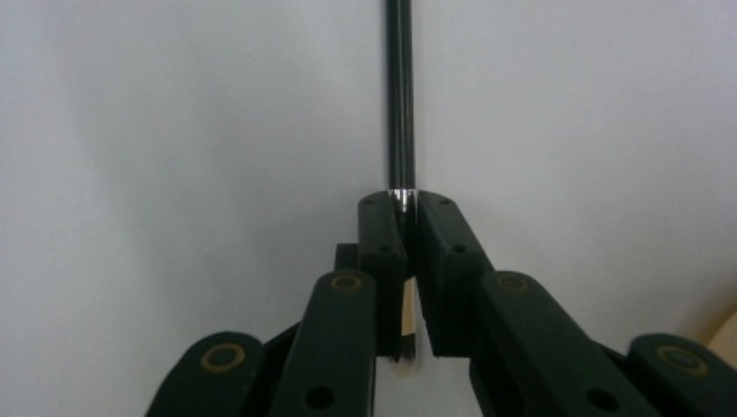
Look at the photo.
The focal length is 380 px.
Question: What distance separates the rod at column 398, row 96 from the camera? Use cm. Reply in plain English.
Answer: Along the camera's viewing axis, the rod at column 398, row 96 is 10.6 centimeters out.

Question: How much distance separates the camera from point column 478, row 178? Use cm. Reply in plain English.
Answer: Relative to the camera, point column 478, row 178 sits at a depth of 10.9 centimeters.

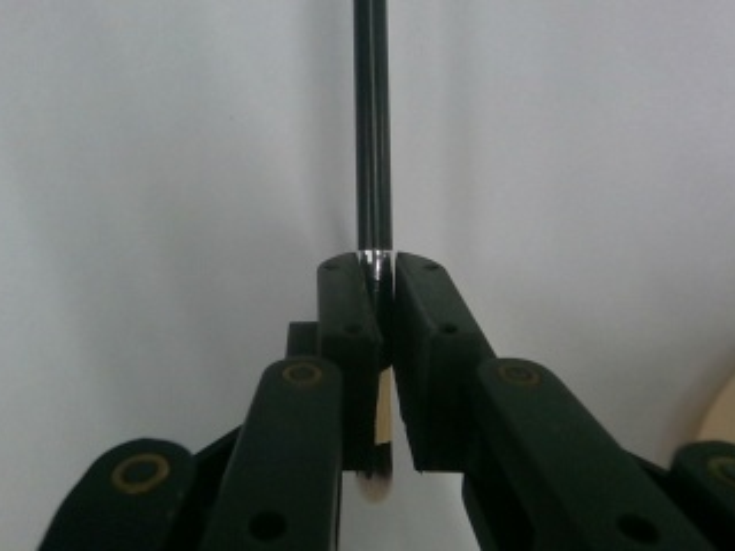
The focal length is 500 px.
Question: What distance separates point column 536, row 24 from the camera? Use cm. Reply in plain English.
Answer: Along the camera's viewing axis, point column 536, row 24 is 14.7 centimeters out.

Question: How much distance separates the camera from point column 329, row 157? Use cm. Reply in plain English.
Answer: Relative to the camera, point column 329, row 157 sits at a depth of 14.5 centimeters.

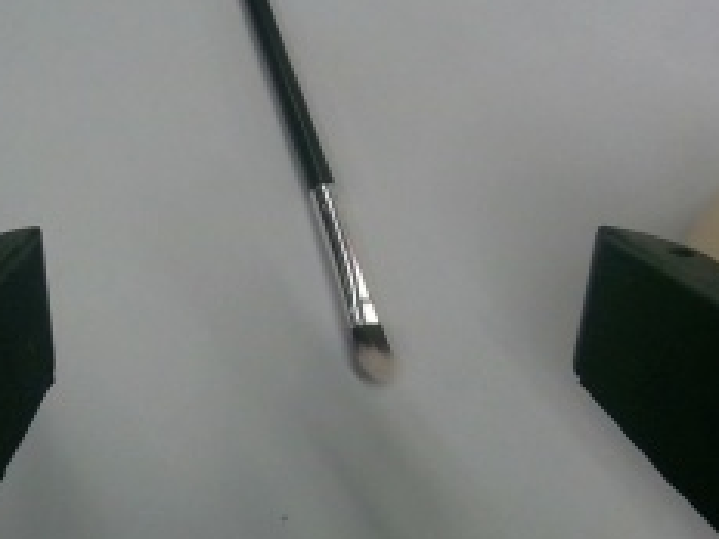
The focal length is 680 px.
Question: What distance separates point column 664, row 63 from the camera? Use cm. Reply in plain English.
Answer: Along the camera's viewing axis, point column 664, row 63 is 22.1 centimeters out.

Question: How much distance separates the camera from point column 29, row 10? Use cm. Reply in plain English.
Answer: Relative to the camera, point column 29, row 10 sits at a depth of 20.1 centimeters.

